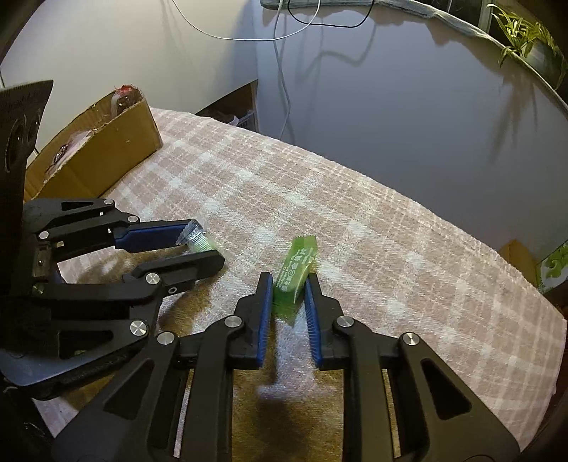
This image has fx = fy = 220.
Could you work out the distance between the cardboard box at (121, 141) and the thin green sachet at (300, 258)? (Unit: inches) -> I get 8.0 inches.
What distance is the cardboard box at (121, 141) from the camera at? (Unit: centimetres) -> It's roughly 16.1 centimetres from the lens.
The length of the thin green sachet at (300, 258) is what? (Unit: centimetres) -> Somewhere around 5.4 centimetres.
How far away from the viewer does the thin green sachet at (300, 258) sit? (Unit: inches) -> Maybe 4.9 inches.
